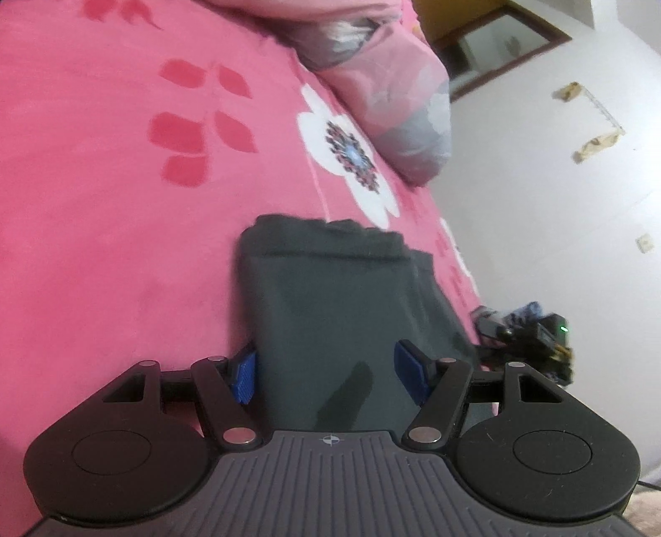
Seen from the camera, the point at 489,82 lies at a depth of 69.3 in.
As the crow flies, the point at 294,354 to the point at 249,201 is 4.3 in.
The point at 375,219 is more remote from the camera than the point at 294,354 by 9.4 in.
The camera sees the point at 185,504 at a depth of 1.4 in.
